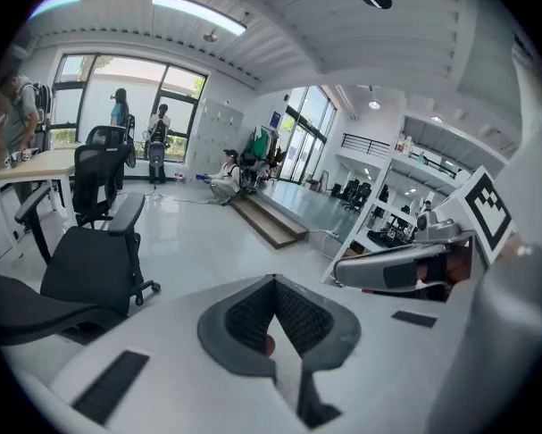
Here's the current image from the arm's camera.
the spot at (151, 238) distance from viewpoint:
1.14 metres
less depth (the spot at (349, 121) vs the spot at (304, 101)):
The spot at (304, 101)
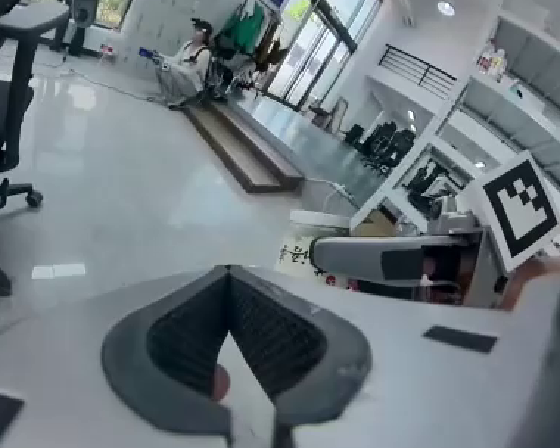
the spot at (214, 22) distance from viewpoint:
2.41 metres
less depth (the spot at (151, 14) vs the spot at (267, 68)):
The spot at (151, 14)
